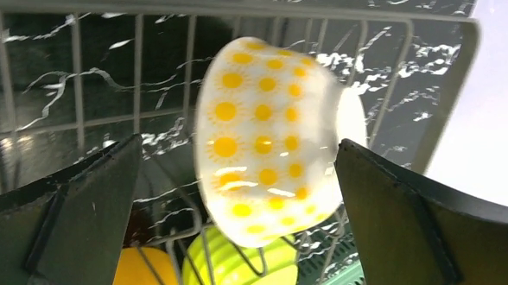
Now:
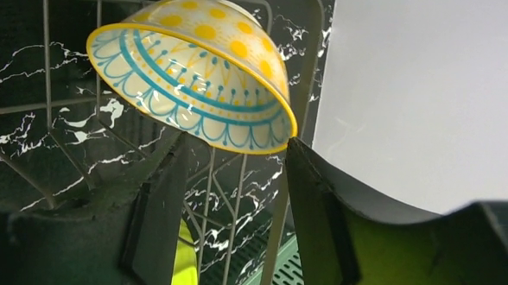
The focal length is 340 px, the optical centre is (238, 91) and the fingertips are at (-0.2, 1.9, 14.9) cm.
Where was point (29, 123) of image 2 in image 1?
[182, 124]
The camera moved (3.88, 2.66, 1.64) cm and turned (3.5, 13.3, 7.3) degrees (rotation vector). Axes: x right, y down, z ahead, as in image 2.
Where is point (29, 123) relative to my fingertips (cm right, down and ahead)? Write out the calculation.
Match in image 1: (182, 124)
Lens distortion: small
Without the rotation = (182, 124) rotated by (-3.5, -13.3, -7.3) degrees = (102, 161)
Parallax in x = 102 - 29 = 73 px
Pixels from centre = 102 - 238 = -136 px
Depth = (focal length × move right - pixels from centre × move ahead) / parallax = (340 × 3.88 - (-136) × 1.64) / 73 = (1319.2 - (-223.04)) / 73 = 1542.24 / 73 = 21.1 cm
Right of the camera = (x - centre x) × depth / focal length = (29 - 238) × 21.1 / 340 = -13.0 cm
Down from the camera = (y - centre y) × depth / focal length = (123 - 91) × 21.1 / 340 = 2.0 cm
Offset = (right, down, depth) - fingertips = (-13.0, 2.0, 21.1) - (-0.2, 1.9, 14.9) = (-12.8, 0.1, 6.2) cm
If I closed now, would that point be between the fingertips? no
